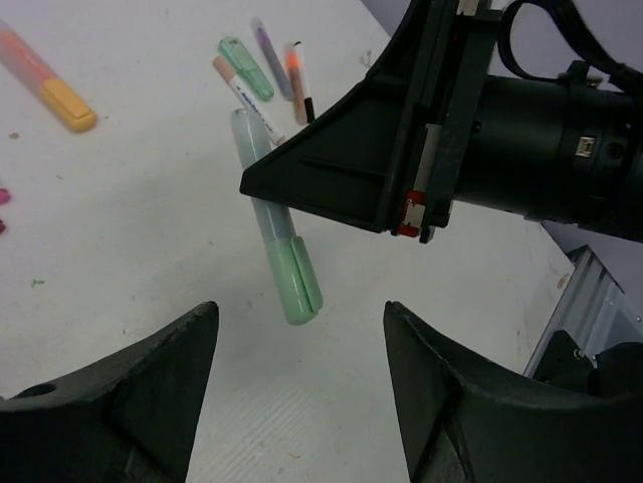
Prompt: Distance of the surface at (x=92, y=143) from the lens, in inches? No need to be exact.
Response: The surface at (x=92, y=143) sits about 13 inches away.

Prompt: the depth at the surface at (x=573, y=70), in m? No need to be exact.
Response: Somewhere near 0.16 metres.

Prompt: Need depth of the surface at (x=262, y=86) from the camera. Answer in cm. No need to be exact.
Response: Somewhere near 44 centimetres.

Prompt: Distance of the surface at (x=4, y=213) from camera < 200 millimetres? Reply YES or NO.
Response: NO

